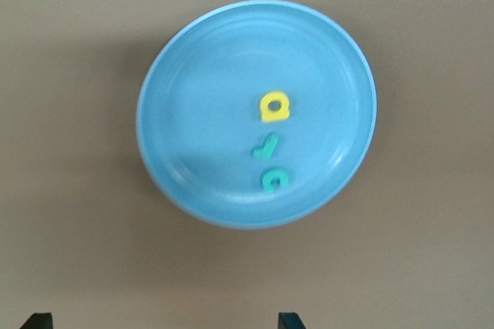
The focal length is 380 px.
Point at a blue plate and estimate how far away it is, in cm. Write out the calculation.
Pixel: (257, 104)
Endpoints: (137, 113), (375, 113)
Apparent size = 375 - 137 = 238 px
Actual size: about 19.6 cm
Distance from the camera = focal length * actual size / apparent size = 380 * 19.6 / 238 = 31.3 cm
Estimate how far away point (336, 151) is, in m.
0.34
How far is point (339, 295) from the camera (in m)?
0.43
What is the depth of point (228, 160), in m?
0.35
